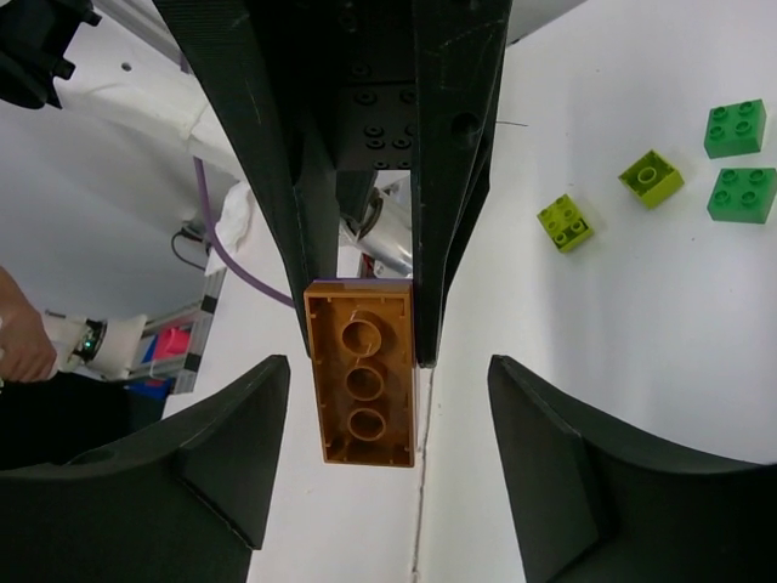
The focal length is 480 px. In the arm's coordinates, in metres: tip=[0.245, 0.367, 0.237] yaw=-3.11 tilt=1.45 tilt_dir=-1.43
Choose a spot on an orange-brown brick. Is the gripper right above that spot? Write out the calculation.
Orange-brown brick: at (362, 371)
Going straight down, the gripper lands at: (388, 366)
Offset right in the image ≈ -0.010 m
Offset up in the image ≈ 0.001 m
Image right, in the arm's axes = (cos(yaw), sin(yaw)) = (cos(-3.11), sin(-3.11)) = (-1.000, -0.032)
Image up, in the arm's axes = (-sin(yaw), cos(yaw)) = (0.032, -1.000)
Move = offset right × image right + offset up × image up = -0.010 × (-1.000, -0.032) + 0.001 × (0.032, -1.000) = (0.010, -0.001) m
Target = tip + move = (0.245, 0.367) + (0.010, -0.001) = (0.255, 0.366) m
Length of the move = √(0.010² + (-0.001)²) = 0.010 m
Lined up (within 0.02 m)? 0.010 < 0.02, so yes
